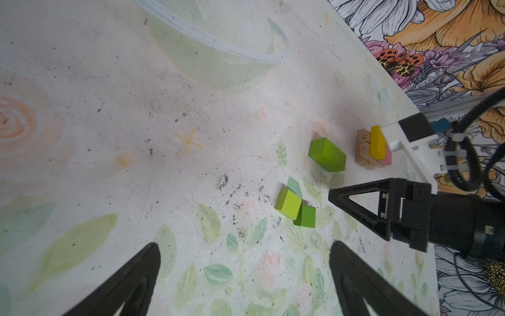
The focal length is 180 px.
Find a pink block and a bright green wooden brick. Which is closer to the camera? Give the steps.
Pink block: at (386, 162), depth ≈ 36.9 cm
Bright green wooden brick: at (325, 153), depth ≈ 28.2 cm
Comparison: 28.2 < 36.9
Answer: bright green wooden brick
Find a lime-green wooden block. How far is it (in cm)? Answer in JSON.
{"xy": [306, 218], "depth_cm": 25.9}
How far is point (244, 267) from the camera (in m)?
0.214
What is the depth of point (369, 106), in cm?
45.8
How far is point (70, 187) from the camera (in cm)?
14.6
